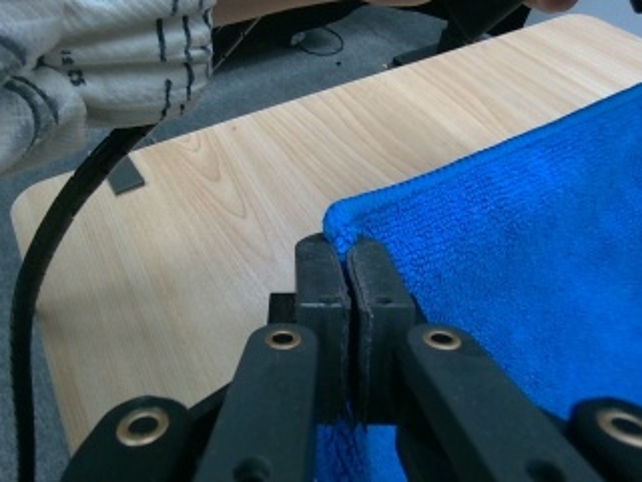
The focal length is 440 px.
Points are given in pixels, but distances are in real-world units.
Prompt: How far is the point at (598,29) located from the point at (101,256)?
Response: 537 millimeters

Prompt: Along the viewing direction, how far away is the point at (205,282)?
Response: 246 millimeters

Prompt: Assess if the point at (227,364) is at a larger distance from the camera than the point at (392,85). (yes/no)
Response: No

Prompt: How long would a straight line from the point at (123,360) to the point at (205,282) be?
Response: 59 millimeters

